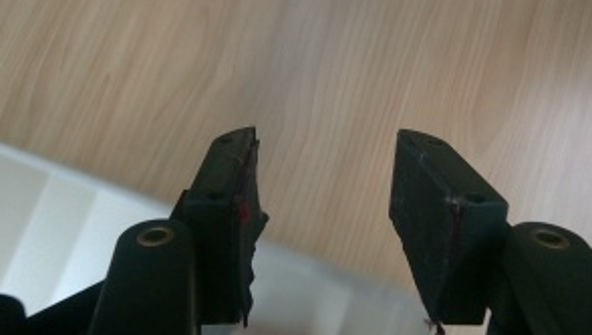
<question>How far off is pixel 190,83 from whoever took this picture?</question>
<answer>Maybe 33.1 cm.</answer>
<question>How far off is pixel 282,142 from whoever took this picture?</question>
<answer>Maybe 30.4 cm.</answer>
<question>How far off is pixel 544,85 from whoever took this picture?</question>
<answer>Maybe 27.5 cm.</answer>
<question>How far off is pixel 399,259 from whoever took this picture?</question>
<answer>Maybe 26.9 cm.</answer>
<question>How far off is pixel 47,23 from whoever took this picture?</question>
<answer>Maybe 37.8 cm.</answer>
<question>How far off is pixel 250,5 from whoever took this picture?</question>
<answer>Maybe 33.5 cm.</answer>
